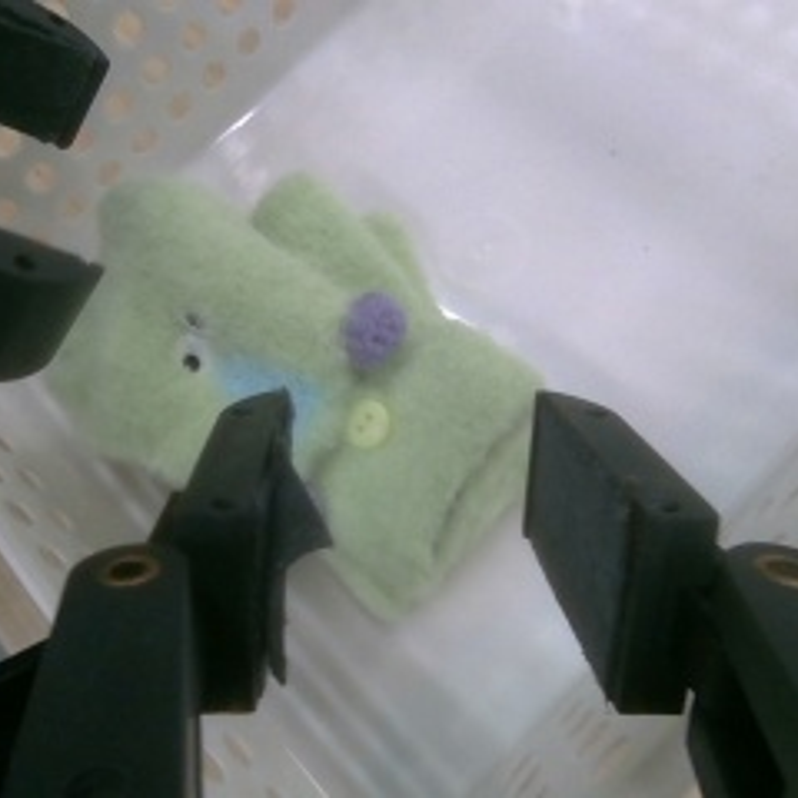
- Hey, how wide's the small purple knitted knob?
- About 1.5 cm, judging by the image.
